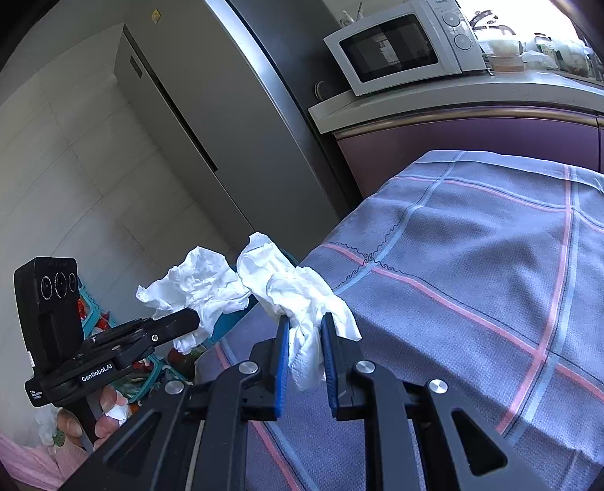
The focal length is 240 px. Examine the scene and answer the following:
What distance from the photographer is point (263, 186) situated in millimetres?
840

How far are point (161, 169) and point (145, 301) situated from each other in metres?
1.323

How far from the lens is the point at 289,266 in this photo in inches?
5.57

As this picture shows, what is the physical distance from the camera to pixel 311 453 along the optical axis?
10.7 centimetres

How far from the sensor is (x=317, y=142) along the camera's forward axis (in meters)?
0.659

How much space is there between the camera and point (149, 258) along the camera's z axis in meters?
1.172

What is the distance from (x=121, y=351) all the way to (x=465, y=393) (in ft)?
0.697

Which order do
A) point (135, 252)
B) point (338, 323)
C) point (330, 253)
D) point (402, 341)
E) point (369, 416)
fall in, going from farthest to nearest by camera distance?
point (135, 252) → point (330, 253) → point (402, 341) → point (338, 323) → point (369, 416)

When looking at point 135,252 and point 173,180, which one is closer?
point 135,252

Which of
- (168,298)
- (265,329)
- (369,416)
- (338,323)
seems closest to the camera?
(369,416)

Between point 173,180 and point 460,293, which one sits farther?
point 173,180

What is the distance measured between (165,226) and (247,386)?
1400 mm

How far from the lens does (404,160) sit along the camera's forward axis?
21.75 inches

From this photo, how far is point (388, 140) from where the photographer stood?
0.538m

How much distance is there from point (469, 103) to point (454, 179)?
29.9cm

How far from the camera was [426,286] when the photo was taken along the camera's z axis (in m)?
0.160

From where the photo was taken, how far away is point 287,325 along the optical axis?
0.108 metres

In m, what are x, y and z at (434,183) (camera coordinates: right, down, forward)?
(0.156, -0.076, 0.248)

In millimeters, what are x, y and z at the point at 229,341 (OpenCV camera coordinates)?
(-73, 96, 220)

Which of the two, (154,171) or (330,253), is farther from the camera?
(154,171)

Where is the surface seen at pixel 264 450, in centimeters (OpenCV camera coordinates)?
(-2.7, 14.0, 11.9)

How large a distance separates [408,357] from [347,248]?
13.2 cm

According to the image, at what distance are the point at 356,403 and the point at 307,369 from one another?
43mm
